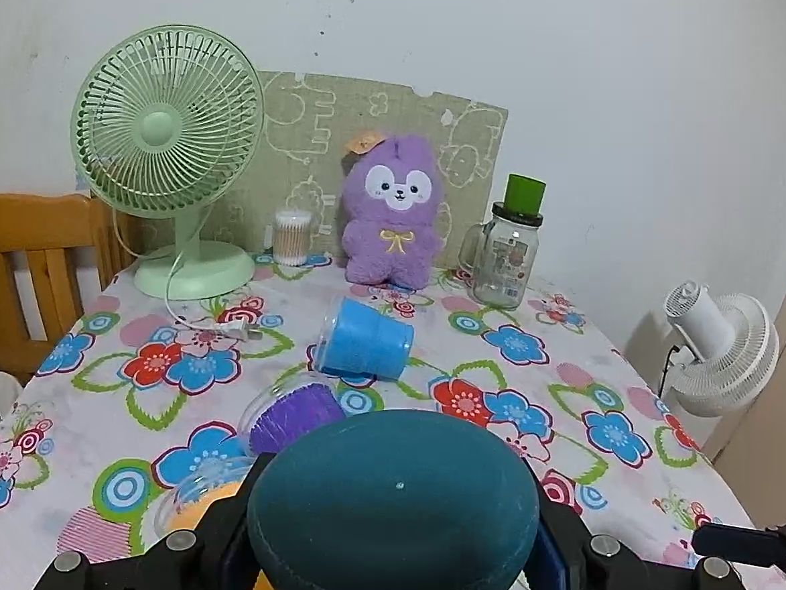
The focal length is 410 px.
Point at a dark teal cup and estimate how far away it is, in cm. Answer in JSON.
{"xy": [390, 528], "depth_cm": 7.5}
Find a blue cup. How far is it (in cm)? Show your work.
Pixel: (360, 340)
Endpoints: (322, 331), (407, 357)
Size in pixels = √((407 - 322)² + (357 - 331)²) = 89 px
Actual size ≈ 7.8 cm
Distance = focal length × actual size / size in pixels = 410 × 7.8 / 89 = 35.9 cm
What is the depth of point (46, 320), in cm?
56.6
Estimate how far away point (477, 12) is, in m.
0.45
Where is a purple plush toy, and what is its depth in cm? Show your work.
Pixel: (390, 192)
Endpoints: (348, 212), (436, 212)
Size in pixels = 436 - 348 = 88 px
Actual size ≈ 12.2 cm
Distance = focal length × actual size / size in pixels = 410 × 12.2 / 88 = 56.8 cm
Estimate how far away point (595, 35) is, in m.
0.48
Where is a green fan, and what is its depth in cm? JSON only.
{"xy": [167, 116], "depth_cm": 30.8}
